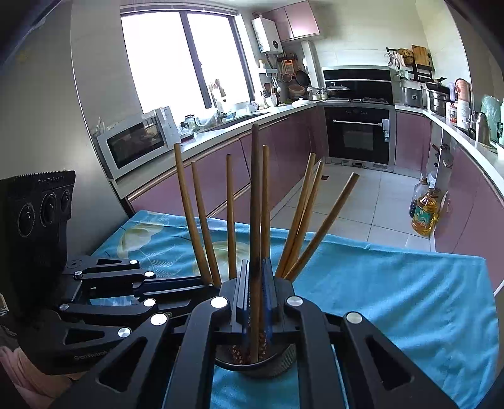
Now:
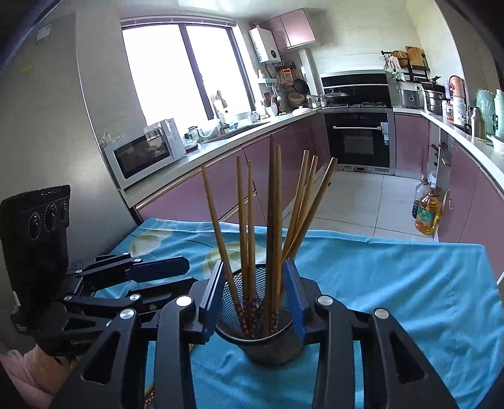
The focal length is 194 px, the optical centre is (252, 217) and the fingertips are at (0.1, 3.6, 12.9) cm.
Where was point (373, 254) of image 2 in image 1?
[372, 261]
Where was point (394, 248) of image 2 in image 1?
[394, 256]
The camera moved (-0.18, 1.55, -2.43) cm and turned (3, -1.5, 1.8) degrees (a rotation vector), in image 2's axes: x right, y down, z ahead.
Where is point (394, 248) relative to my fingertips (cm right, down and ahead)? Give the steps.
Same point in image 1: (394, 256)
Lens distortion: too large to triangulate
Depth ≈ 25.4 cm
Right of the camera ≈ 23.4 cm
Down from the camera ≈ 5.0 cm
From the fingertips = (right, down, depth) - fingertips = (23.4, 5.0, 25.4) - (0.1, 3.6, 12.9) = (23.3, 1.4, 12.5) cm
Would closing now pinch that exact spot? no
